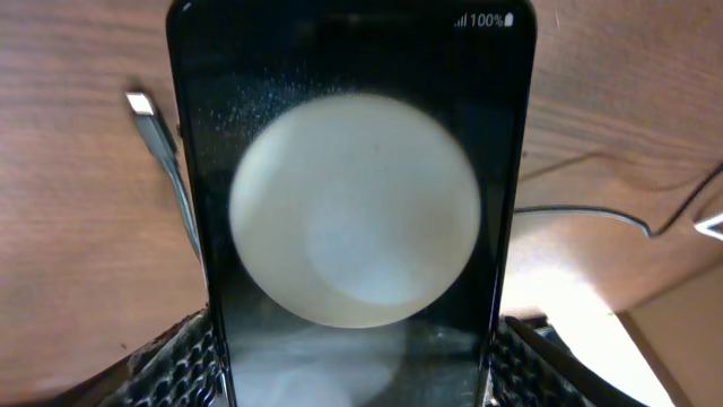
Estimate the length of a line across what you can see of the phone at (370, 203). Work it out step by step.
Actual size ≈ 7.0 cm
Endpoints: (194, 203), (512, 203)
Size in the image = 512 - 194 = 318 px
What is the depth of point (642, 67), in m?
0.191
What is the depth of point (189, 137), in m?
0.073
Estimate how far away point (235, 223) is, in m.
0.079
